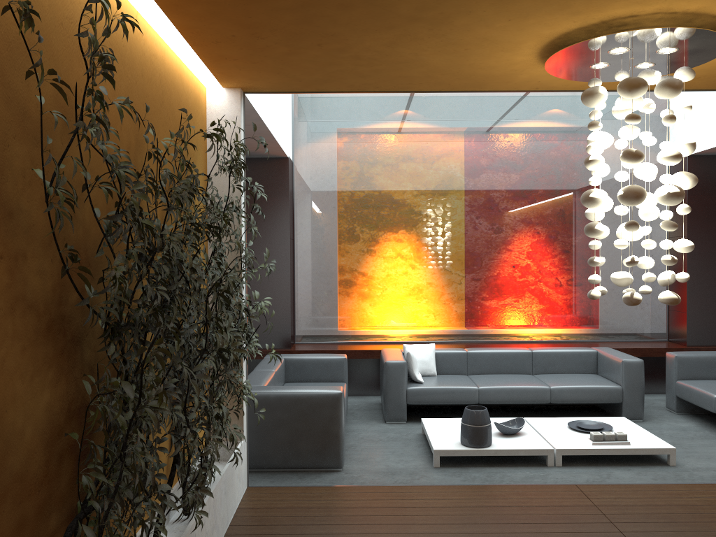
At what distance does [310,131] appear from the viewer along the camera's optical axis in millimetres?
8209

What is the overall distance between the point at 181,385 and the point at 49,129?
124cm

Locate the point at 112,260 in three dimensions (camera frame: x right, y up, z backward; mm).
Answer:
(-1100, 36, -2782)

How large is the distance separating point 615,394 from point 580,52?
4122mm

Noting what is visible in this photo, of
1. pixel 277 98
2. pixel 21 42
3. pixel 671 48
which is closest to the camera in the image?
pixel 21 42

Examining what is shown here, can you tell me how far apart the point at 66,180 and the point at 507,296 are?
22.9 ft

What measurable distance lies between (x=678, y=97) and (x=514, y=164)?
87.3 inches

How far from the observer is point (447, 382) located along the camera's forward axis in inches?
264

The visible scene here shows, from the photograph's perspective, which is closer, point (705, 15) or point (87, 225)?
point (87, 225)

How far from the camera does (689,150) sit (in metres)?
3.56

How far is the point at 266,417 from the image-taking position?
504 centimetres

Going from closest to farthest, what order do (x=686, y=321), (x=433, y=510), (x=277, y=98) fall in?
(x=433, y=510)
(x=277, y=98)
(x=686, y=321)

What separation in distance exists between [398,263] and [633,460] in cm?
385

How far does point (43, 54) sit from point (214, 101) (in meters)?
2.42

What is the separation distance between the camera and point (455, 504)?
436cm

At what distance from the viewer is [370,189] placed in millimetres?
8221

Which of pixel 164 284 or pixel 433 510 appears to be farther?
pixel 433 510

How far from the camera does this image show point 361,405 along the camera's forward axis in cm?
734

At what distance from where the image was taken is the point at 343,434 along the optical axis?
5.09m

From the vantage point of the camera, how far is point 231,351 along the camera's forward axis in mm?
2908

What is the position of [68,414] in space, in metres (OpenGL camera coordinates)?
(-1.10, -0.55, -2.34)

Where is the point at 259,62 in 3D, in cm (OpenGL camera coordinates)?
(-63, 131, -396)

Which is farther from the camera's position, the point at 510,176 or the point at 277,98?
the point at 510,176
